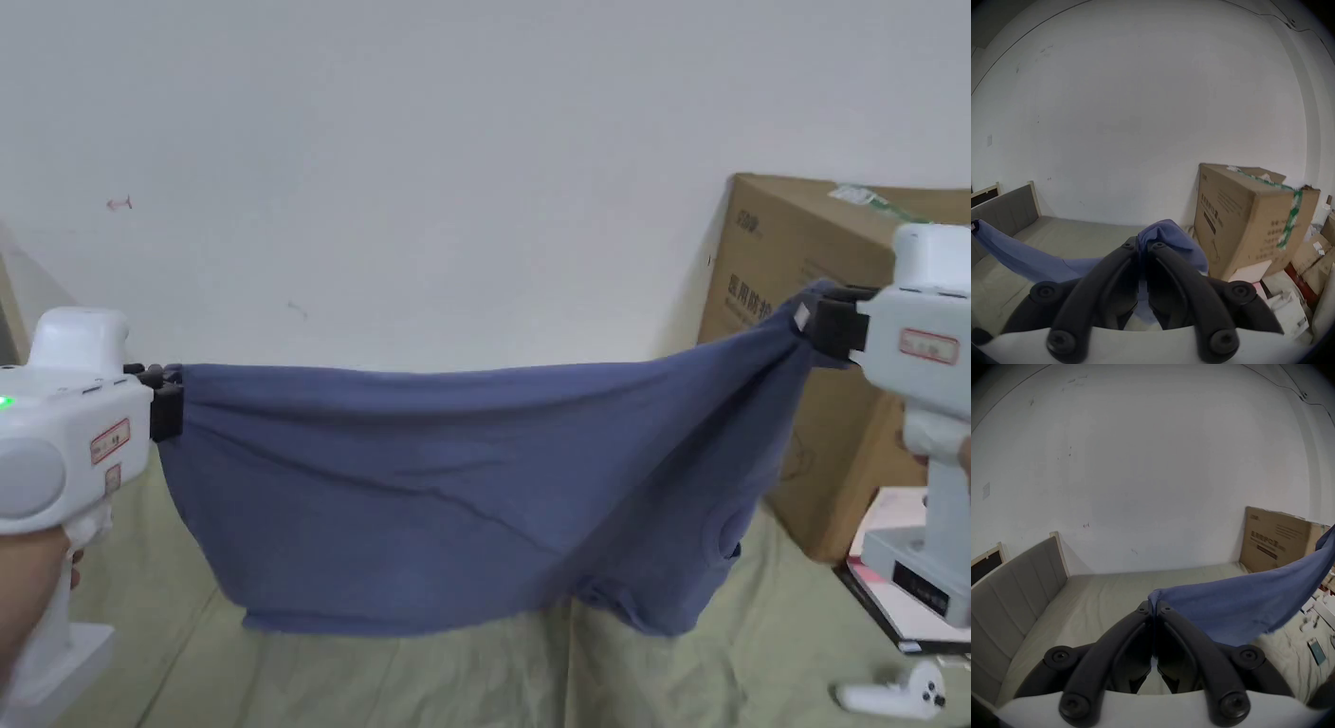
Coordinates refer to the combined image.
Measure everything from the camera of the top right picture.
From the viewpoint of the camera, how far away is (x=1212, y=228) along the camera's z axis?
0.66 metres

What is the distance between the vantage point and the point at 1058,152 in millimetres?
912

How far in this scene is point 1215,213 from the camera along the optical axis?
631 millimetres

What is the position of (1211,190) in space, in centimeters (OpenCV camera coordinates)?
(32.9, 4.9, 71.5)

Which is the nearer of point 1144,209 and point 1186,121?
point 1186,121

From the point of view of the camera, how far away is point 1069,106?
2.668 ft

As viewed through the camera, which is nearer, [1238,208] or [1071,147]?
[1238,208]

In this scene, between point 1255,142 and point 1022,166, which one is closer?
point 1255,142

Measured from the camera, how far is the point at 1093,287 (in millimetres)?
45

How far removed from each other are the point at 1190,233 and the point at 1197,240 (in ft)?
0.27

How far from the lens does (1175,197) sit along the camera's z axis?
3.265ft

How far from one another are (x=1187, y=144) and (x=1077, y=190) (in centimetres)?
93.2

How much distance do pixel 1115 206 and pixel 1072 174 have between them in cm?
43.8

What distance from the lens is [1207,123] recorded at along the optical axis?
84.3 centimetres

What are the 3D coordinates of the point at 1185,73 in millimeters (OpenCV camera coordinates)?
(253, -773, 744)

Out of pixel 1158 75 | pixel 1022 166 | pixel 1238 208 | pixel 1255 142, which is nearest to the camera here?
pixel 1238 208

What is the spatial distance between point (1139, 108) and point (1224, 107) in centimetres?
61.5

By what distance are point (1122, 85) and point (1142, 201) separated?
87.8 cm

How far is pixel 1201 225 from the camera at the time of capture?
0.84m

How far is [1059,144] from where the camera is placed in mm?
895

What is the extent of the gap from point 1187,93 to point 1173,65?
25.2cm

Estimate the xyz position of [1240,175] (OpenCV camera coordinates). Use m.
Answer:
(0.429, -0.030, 0.571)

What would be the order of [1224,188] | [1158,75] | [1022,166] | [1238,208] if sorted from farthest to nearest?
[1022,166] > [1158,75] > [1224,188] > [1238,208]
